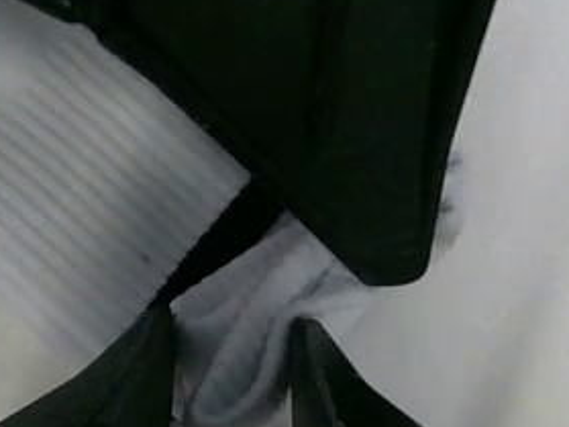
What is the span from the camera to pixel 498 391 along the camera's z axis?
0.180 m

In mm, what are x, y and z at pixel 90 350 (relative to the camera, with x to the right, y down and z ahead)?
(-39, 28, 159)

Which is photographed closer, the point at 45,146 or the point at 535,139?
the point at 45,146

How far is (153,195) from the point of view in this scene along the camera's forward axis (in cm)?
16.9

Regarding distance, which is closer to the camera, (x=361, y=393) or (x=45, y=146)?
(x=361, y=393)

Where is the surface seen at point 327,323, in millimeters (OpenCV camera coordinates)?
(9, 22, 161)

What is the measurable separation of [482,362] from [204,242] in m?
0.069

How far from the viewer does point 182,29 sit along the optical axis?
12.0 cm

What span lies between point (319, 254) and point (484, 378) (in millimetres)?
54

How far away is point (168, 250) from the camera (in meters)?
0.167

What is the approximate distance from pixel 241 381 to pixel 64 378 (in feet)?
0.119

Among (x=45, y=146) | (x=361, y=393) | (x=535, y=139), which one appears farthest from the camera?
(x=535, y=139)

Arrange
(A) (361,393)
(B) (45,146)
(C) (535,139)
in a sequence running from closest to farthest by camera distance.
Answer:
(A) (361,393) → (B) (45,146) → (C) (535,139)

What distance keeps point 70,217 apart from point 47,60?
0.112 feet

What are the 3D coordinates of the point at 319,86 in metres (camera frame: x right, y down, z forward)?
(0.005, -0.020, 0.128)

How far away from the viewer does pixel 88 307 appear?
0.160 m

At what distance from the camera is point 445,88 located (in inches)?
5.23

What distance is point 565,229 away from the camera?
192 mm

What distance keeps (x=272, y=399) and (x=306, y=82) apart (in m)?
0.060

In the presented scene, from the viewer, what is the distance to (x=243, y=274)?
0.155 metres

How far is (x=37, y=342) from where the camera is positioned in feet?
0.514
